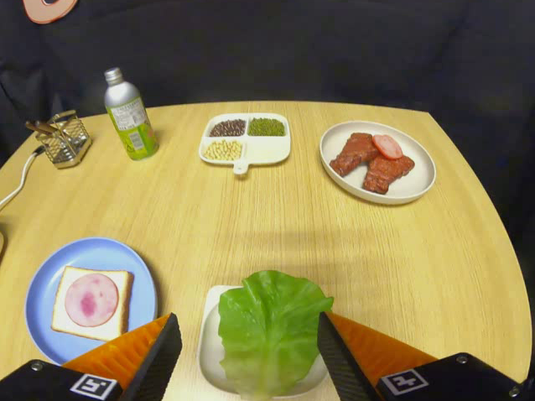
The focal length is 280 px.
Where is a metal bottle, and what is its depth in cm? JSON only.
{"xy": [123, 101], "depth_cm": 38.5}
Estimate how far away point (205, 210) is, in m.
0.397
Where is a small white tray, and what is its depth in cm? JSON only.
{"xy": [264, 149], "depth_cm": 45.6}
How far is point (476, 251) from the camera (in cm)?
29.9
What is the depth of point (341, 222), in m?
0.358
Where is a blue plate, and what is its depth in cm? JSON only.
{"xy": [96, 252], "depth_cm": 33.6}
